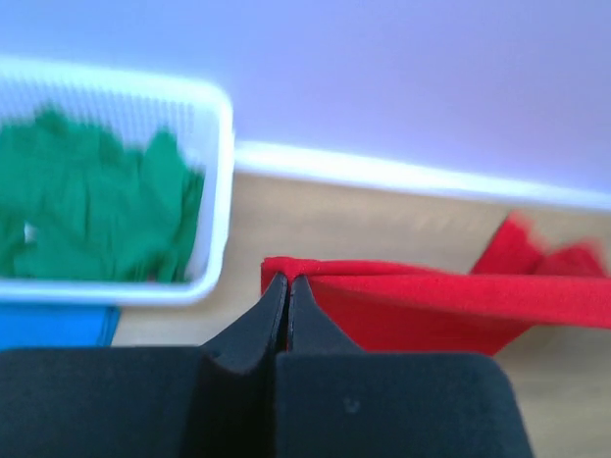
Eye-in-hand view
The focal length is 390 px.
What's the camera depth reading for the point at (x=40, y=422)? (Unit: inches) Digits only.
1.2

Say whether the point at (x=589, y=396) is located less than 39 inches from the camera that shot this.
yes

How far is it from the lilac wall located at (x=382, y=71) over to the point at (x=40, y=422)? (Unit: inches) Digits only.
18.5

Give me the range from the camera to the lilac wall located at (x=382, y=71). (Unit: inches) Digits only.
17.4

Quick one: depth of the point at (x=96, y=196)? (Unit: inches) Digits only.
18.8

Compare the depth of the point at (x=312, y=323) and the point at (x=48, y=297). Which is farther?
point at (x=48, y=297)

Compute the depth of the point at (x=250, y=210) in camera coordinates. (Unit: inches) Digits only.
21.4

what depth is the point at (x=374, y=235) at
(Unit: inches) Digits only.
22.3

